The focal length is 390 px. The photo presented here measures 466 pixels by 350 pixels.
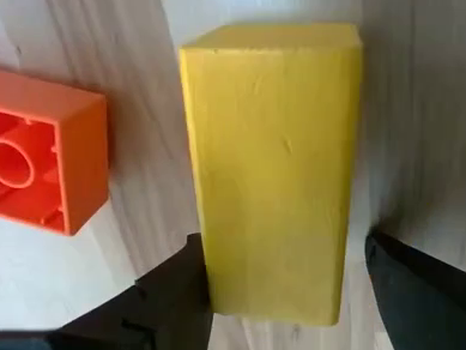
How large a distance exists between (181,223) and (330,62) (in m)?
0.07

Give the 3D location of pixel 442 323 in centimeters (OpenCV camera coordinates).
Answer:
(3.9, 2.7, 6.8)

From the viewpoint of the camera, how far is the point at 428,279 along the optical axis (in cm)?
7.4

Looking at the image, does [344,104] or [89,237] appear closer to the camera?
[344,104]

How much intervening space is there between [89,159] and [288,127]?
0.06 metres

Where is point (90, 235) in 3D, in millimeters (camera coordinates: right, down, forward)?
(-46, 20, 128)

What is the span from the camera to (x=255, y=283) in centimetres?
8.5

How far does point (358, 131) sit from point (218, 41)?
0.04 meters

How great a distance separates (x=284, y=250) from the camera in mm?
80

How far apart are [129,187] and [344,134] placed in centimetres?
6.9

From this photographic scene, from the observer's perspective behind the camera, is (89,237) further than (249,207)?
Yes

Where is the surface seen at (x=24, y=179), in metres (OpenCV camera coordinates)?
(-0.050, 0.001, 0.096)

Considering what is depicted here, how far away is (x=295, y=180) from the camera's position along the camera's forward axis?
73mm

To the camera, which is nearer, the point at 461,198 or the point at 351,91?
the point at 351,91

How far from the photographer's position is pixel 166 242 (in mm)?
121

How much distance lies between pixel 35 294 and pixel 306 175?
126mm

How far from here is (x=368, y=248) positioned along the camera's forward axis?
0.10 meters

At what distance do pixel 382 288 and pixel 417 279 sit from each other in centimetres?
1.9

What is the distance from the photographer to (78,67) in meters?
0.10

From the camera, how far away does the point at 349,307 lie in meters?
0.12

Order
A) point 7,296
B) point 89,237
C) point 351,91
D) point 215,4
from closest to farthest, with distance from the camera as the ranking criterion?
point 351,91, point 215,4, point 89,237, point 7,296

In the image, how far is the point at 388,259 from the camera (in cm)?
8.9

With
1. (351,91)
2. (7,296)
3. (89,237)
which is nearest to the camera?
(351,91)
